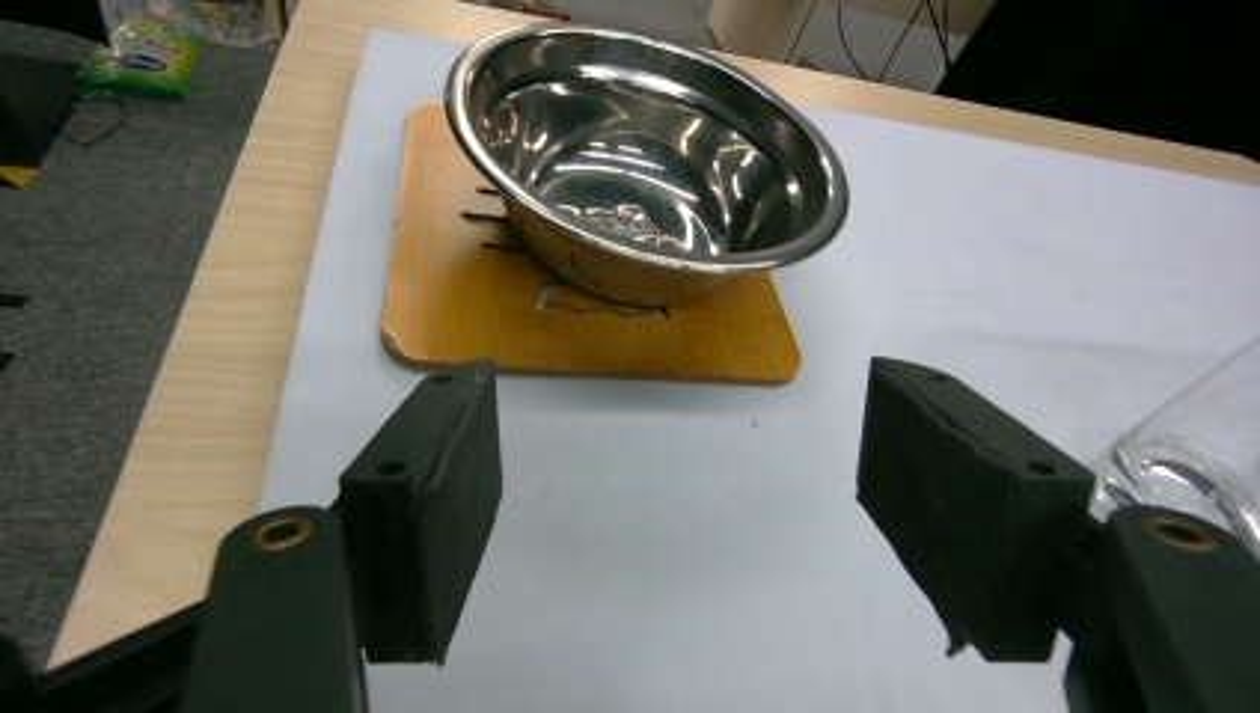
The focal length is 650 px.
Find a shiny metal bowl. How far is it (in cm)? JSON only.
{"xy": [667, 176], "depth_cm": 26.0}
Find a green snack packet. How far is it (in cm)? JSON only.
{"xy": [147, 63], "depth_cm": 122.0}
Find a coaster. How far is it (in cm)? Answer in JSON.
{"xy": [479, 304], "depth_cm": 20.6}
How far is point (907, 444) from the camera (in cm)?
8.9
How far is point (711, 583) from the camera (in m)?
0.170
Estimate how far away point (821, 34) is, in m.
2.205
